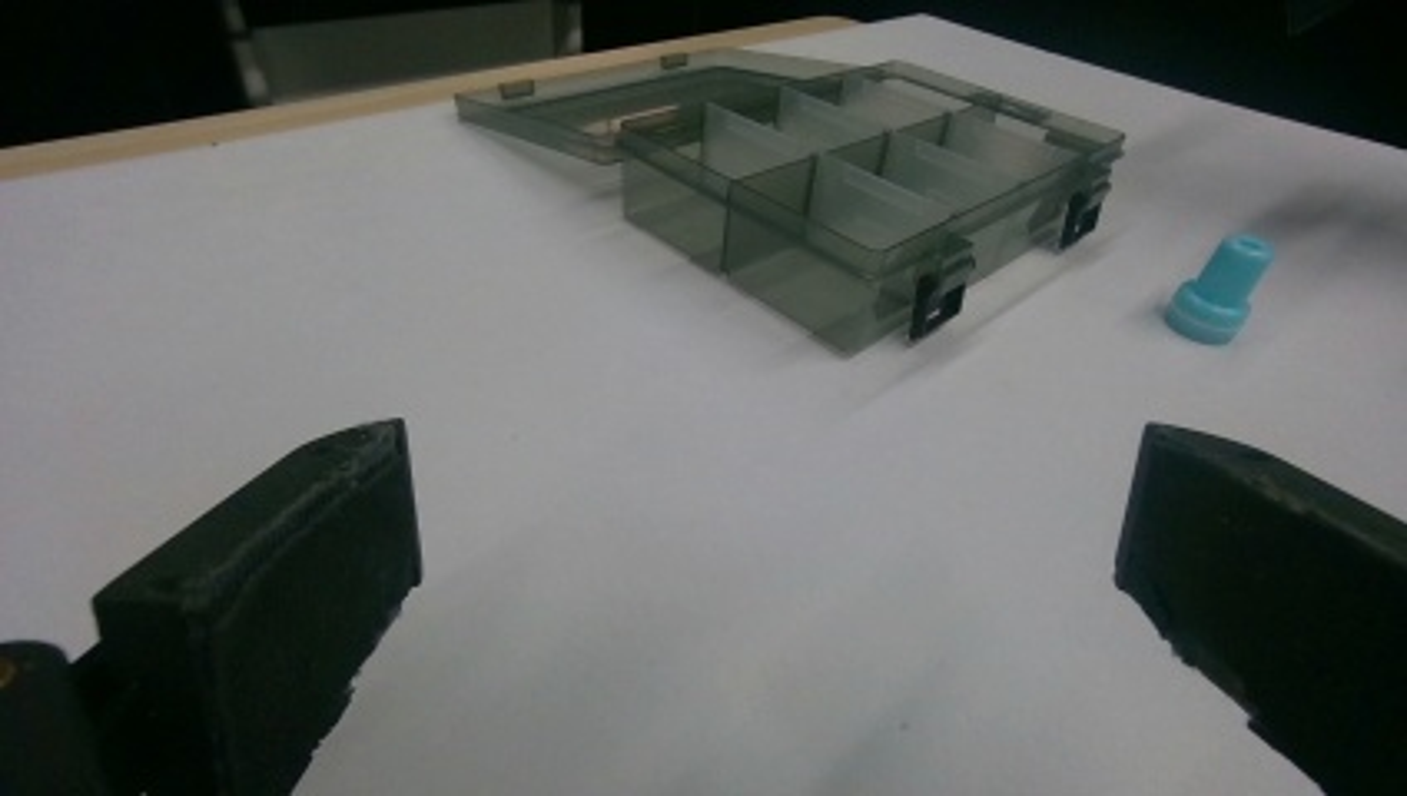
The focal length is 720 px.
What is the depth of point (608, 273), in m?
0.280
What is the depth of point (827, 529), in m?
0.194
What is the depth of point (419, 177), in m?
0.328
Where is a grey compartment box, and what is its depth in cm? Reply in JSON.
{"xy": [851, 187], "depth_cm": 27.4}
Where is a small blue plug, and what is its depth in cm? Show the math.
Pixel: (1209, 310)
Endpoints: (1202, 269), (1249, 312)
Apparent span = √((1249 − 1202)² + (312 − 269)²) = 64 px
Real span ≈ 2.3 cm
Depth = focal length × real span ÷ apparent span = 720 × 2.3 ÷ 64 = 25.9 cm
